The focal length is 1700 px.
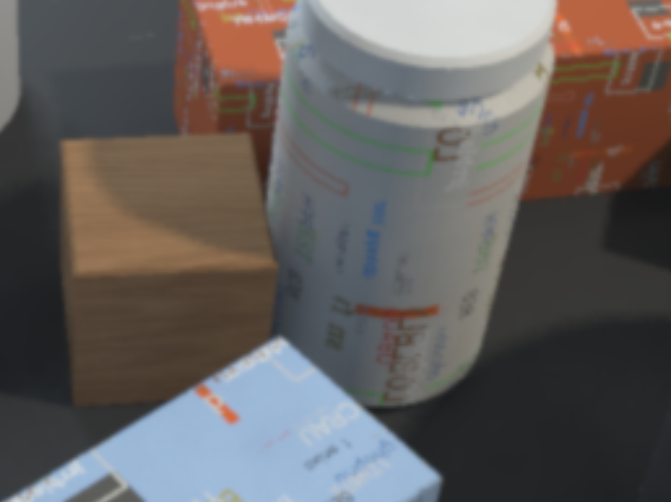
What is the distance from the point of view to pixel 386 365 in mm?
540

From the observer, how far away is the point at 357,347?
0.535 m

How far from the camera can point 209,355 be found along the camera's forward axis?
539mm

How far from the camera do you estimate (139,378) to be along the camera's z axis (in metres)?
0.541

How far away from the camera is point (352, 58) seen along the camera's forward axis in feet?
1.536

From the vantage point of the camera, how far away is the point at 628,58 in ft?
1.978
